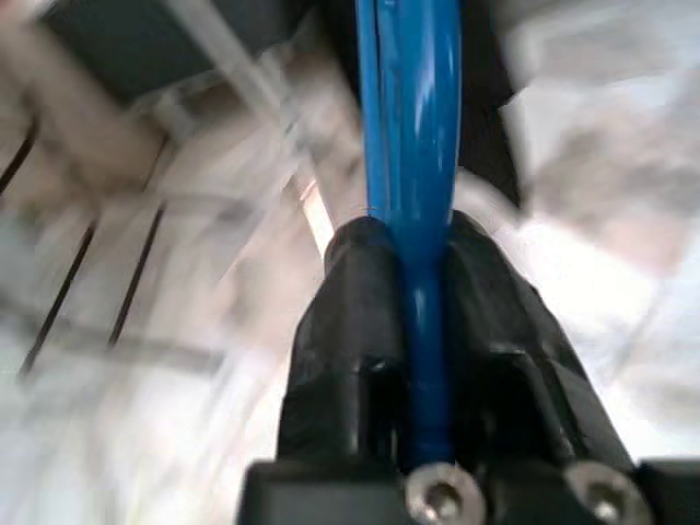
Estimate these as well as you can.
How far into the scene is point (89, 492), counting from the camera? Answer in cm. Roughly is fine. 92 cm
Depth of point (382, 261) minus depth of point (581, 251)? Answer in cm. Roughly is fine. -78 cm
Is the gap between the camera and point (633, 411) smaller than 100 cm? Yes
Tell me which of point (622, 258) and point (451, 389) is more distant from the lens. Point (622, 258)
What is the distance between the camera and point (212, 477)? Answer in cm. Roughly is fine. 84 cm
